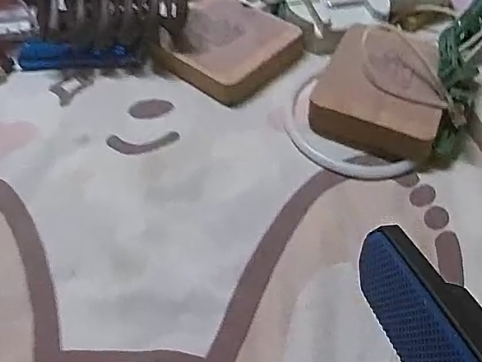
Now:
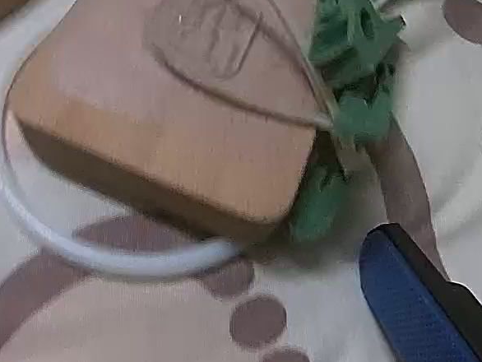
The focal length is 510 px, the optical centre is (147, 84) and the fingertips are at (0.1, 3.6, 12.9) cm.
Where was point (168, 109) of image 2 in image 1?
[382, 102]
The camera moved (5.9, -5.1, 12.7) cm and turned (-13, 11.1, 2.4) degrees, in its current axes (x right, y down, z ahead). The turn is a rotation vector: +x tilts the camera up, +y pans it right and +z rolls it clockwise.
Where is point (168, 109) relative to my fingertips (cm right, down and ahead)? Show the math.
Match in image 1: (382, 102)
Lens distortion: large, but it mostly cancels out here
Corrected for the turn = (382, 102) rotated by (13, -11.1, -2.4) degrees = (272, -20)
Disparity in y = -20 - 109 = -129 px
Pixels from centre = -20 - 84 = -104 px
Depth = (focal length * move down - pixels from centre * move ahead) / disparity = (510 * (-5.1) - (-104) * 12.7) / (-129) = (-2601 - (-1320.8)) / (-129) = -1280.2 / (-129) = 9.9 cm
Right of the camera = (x - centre x) * depth / focal length = (168 - 147) * 9.9 / 510 = 0.4 cm
Down from the camera = (y - centre y) * depth / focal length = (109 - 84) * 9.9 / 510 = 0.5 cm
Offset = (right, down, depth) - fingertips = (0.4, 0.5, 9.9) - (0.1, 3.6, 12.9) = (0.3, -3.1, -3.0) cm
If I closed now, would that point be between the fingertips? no
